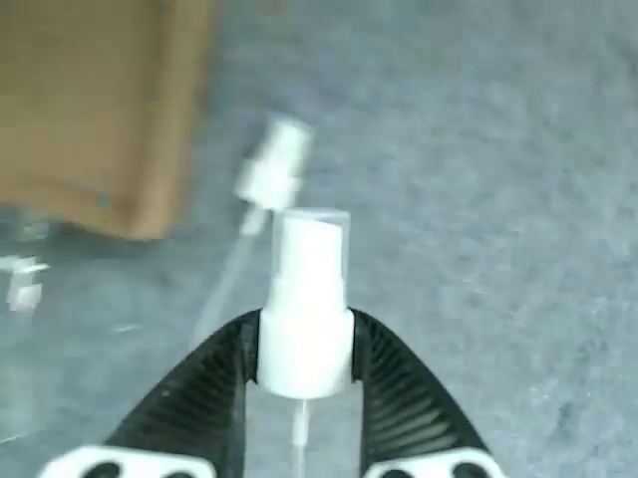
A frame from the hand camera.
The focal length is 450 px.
Input: Please tell me whether the spot at pixel (211,434) or the spot at pixel (145,283) is farther from the camera.
Output: the spot at pixel (145,283)
Input: Please tell me whether the spot at pixel (573,436) or the spot at pixel (47,149) is farther from the camera.
Output: the spot at pixel (573,436)
Input: Tell me how far into the scene the spot at pixel (578,62) sits, measured from the camera.
Output: 21.5 centimeters
Input: What's the range from the camera to the spot at pixel (34,246)?
Output: 22.2 centimeters
